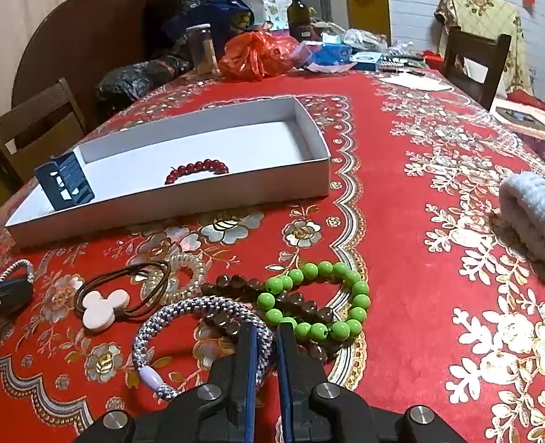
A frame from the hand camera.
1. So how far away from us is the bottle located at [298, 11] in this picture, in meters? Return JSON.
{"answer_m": 0.836}
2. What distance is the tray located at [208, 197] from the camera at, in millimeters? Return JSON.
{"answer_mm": 237}
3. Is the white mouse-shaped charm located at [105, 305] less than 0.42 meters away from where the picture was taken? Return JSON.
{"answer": true}
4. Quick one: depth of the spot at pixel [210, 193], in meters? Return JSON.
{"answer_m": 0.235}
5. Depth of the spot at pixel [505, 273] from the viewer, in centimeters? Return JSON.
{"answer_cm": 16.0}
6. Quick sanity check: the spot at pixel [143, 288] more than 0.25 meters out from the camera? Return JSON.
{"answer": false}
